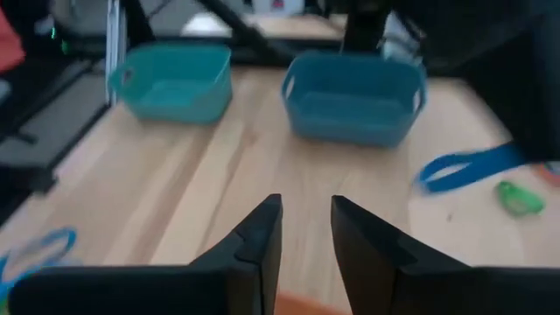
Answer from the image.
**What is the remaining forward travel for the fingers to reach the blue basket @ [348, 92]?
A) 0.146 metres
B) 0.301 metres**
B)

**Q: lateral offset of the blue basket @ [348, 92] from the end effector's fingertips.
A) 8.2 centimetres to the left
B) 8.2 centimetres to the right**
B)

